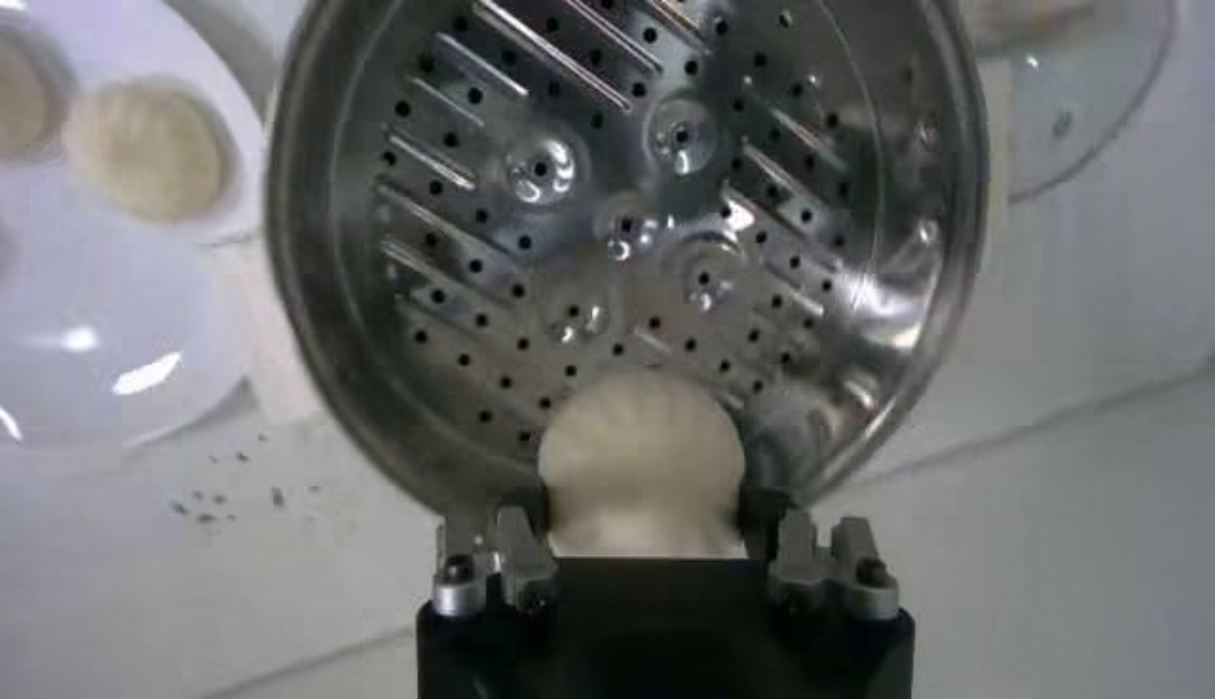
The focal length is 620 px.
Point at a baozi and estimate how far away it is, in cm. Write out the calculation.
Location: (640, 466)
Endpoints: (538, 463), (745, 463)
Apparent size = 745 - 538 = 207 px
Physical size ~ 7.8 cm
Distance = focal length * physical size / apparent size = 620 * 7.8 / 207 = 23.4 cm
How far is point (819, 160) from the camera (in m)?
0.323
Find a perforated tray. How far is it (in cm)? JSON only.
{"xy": [627, 211], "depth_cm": 31.0}
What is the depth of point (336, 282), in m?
0.271
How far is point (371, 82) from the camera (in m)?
0.273
